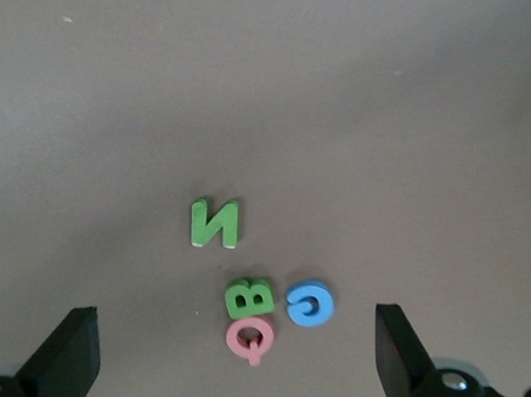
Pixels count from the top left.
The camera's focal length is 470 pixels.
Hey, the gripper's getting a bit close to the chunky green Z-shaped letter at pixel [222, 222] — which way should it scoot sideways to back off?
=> right
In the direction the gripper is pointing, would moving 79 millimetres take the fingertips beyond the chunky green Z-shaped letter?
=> no
